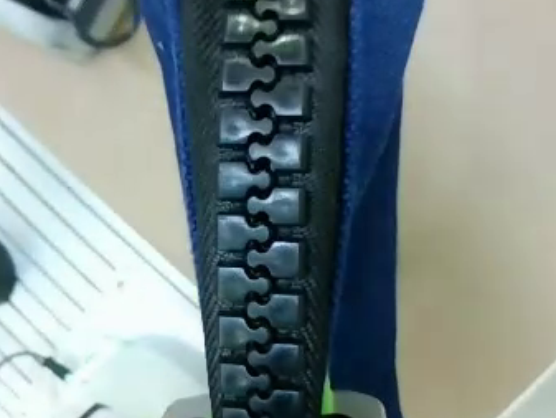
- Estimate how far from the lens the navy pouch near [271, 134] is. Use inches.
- 3.4 in.
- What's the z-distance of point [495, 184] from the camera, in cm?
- 35.4 cm.
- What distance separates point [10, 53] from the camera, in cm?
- 41.1 cm.
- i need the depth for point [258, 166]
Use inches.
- 3.5 in.
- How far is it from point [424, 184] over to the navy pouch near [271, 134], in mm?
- 290 mm.
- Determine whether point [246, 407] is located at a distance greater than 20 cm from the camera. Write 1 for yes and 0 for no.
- 0
